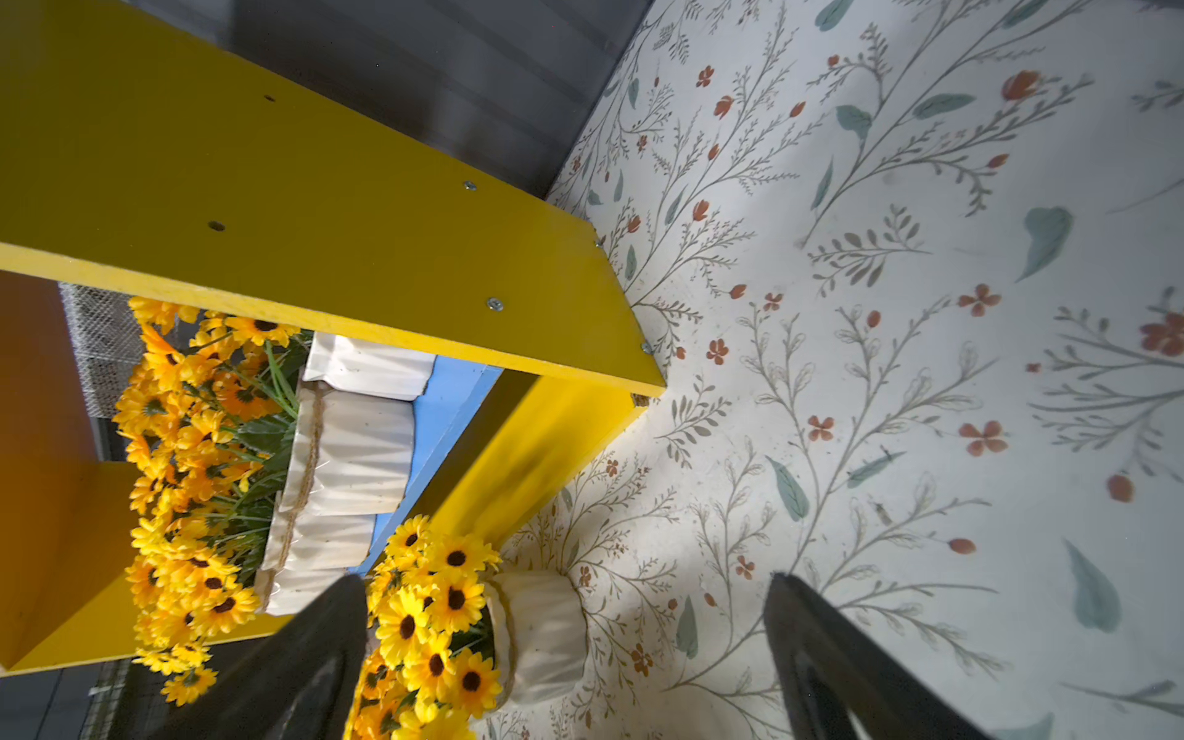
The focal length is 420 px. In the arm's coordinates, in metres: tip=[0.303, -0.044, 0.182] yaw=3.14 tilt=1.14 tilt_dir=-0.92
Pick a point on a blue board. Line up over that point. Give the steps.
Blue board: at (462, 381)
Going straight down, the gripper lands at: (877, 562)
Offset right in the picture ≈ -0.161 m
Offset up in the picture ≈ 0.095 m
Picture right, in the arm's axes = (cos(yaw), sin(yaw)) = (cos(3.14), sin(3.14)) = (-1.000, 0.002)
Picture up, in the arm's axes = (-sin(yaw), cos(yaw)) = (-0.002, -1.000)
Move = offset right * picture right + offset up * picture up = -0.161 * (-1.000, 0.002) + 0.095 * (-0.002, -1.000) = (0.161, -0.095) m
Goal = tip + move = (0.303, -0.044) + (0.161, -0.095) = (0.464, -0.139) m
Length of the move = sqrt(0.161^2 + (-0.095)^2) = 0.187 m
Lined up before the move (within 0.02 m)? 0.187 >= 0.02, so no
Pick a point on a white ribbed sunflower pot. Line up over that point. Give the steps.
White ribbed sunflower pot: at (536, 615)
Going straight down, the gripper lands at: (877, 562)
Offset right in the picture ≈ -0.229 m
Offset up in the picture ≈ -0.048 m
Picture right, in the arm's axes = (cos(yaw), sin(yaw)) = (cos(3.14), sin(3.14)) = (-1.000, 0.002)
Picture up, in the arm's axes = (-sin(yaw), cos(yaw)) = (-0.002, -1.000)
Move = offset right * picture right + offset up * picture up = -0.229 * (-1.000, 0.002) + (-0.048) * (-0.002, -1.000) = (0.229, 0.048) m
Goal = tip + move = (0.303, -0.044) + (0.229, 0.048) = (0.532, 0.004) m
Length of the move = sqrt(0.229^2 + 0.048^2) = 0.234 m
Lined up before the move (within 0.02 m)? 0.234 >= 0.02, so no
